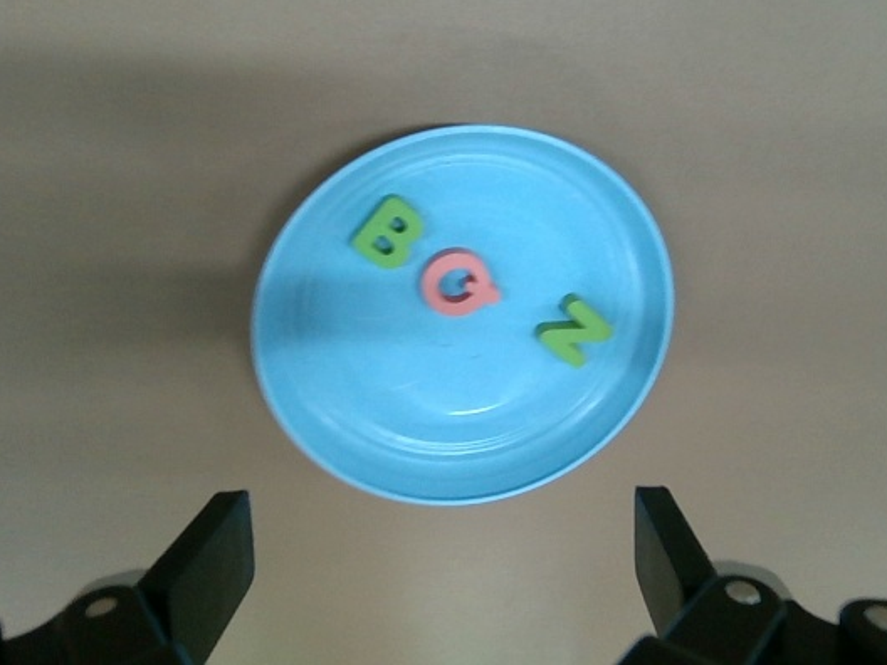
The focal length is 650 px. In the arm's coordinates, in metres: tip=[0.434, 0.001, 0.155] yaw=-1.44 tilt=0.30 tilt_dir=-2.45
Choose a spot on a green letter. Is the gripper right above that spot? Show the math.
Green letter: at (390, 229)
Spot straight below the gripper: (405, 272)
Error right in the image ≈ -0.006 m
Error up in the image ≈ 0.024 m
Image right, in the arm's axes = (cos(yaw), sin(yaw)) = (cos(-1.44), sin(-1.44)) = (0.130, -0.991)
Image up, in the arm's axes = (-sin(yaw), cos(yaw)) = (0.991, 0.130)
Move = error right × image right + error up × image up = -0.006 × (0.130, -0.991) + 0.024 × (0.991, 0.130) = (0.023, 0.009) m
New position = tip + move = (0.434, 0.001) + (0.023, 0.009) = (0.457, 0.010) m
Length of the move = √(0.023² + 0.009²) = 0.025 m
Lined up (within 0.02 m)? 0.025 ≥ 0.02, so no
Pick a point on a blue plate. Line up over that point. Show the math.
Blue plate: at (420, 403)
Spot straight below the gripper: (405, 272)
Error right in the image ≈ 0.004 m
Error up in the image ≈ -0.073 m
Image right, in the arm's axes = (cos(yaw), sin(yaw)) = (cos(-1.44), sin(-1.44)) = (0.130, -0.991)
Image up, in the arm's axes = (-sin(yaw), cos(yaw)) = (0.991, 0.130)
Move = error right × image right + error up × image up = 0.004 × (0.130, -0.991) + (-0.073) × (0.991, 0.130) = (-0.072, -0.013) m
New position = tip + move = (0.434, 0.001) + (-0.072, -0.013) = (0.362, -0.012) m
Length of the move = √((-0.072)² + (-0.013)²) = 0.073 m
Lined up before moving (within 0.02 m)? 0.073 ≥ 0.02, so no
